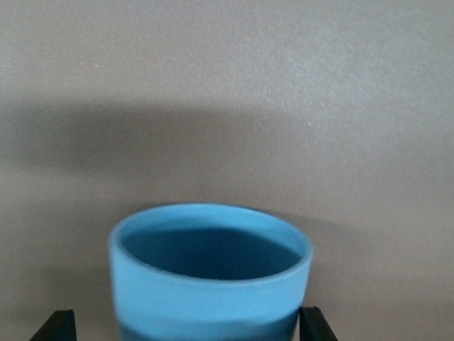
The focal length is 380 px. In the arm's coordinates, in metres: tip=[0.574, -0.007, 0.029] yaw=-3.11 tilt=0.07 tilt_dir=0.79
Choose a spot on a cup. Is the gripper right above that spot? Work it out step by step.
Cup: pixel (207, 268)
Going straight down, the gripper lands at: (189, 320)
Offset right in the image ≈ 0.007 m
Offset up in the image ≈ 0.016 m
Image right, in the arm's axes = (cos(yaw), sin(yaw)) = (cos(-3.11), sin(-3.11)) = (-1.000, -0.032)
Image up, in the arm's axes = (-sin(yaw), cos(yaw)) = (0.032, -1.000)
Move = offset right · image right + offset up · image up = 0.007 · (-1.000, -0.032) + 0.016 · (0.032, -1.000) = (-0.006, -0.016) m
Goal = tip + move = (0.574, -0.007) + (-0.006, -0.016) = (0.568, -0.023) m
Length of the move = √((-0.006)² + (-0.016)²) = 0.017 m
Lined up (within 0.02 m)? 0.017 < 0.02, so yes
